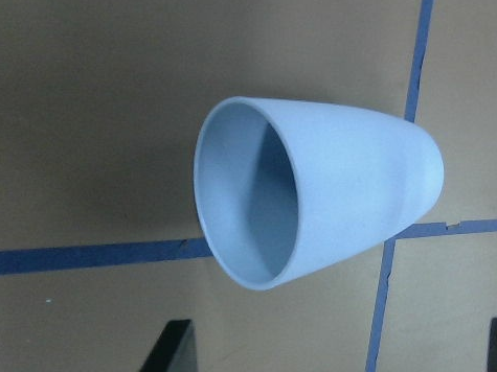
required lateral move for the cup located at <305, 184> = Left.
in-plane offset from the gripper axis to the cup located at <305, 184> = 1 centimeter to the left and 4 centimeters up.
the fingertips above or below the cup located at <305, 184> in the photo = Below.
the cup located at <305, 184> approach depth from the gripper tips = 2 centimeters.
